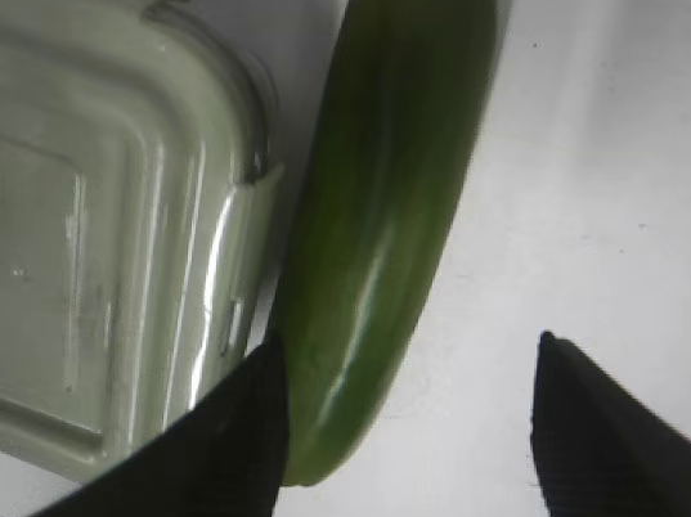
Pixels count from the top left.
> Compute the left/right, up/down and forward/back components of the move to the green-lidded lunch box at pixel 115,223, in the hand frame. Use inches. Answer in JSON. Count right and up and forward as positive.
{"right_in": -2.8, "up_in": 0.6, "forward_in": 1.8}
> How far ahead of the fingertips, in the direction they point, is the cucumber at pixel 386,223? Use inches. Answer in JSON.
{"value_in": 2.0}
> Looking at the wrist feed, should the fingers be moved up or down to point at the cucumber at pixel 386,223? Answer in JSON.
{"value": "up"}
